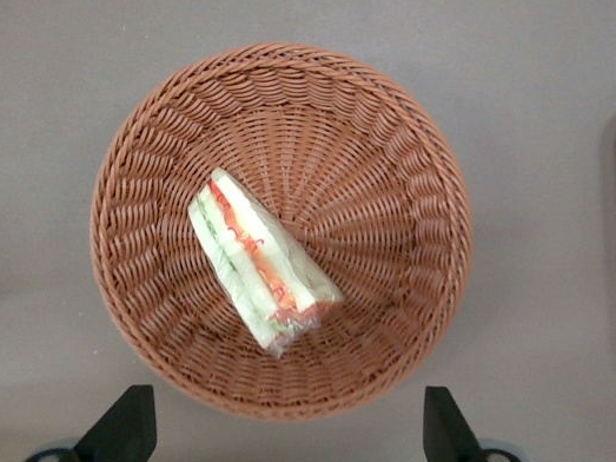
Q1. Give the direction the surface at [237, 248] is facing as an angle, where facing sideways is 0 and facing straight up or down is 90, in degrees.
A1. 47 degrees

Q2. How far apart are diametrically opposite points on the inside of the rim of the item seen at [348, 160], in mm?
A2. 271 millimeters

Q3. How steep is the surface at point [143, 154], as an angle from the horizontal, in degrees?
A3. 61 degrees

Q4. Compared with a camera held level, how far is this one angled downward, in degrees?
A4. 81 degrees

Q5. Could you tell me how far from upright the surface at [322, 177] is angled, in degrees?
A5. 86 degrees

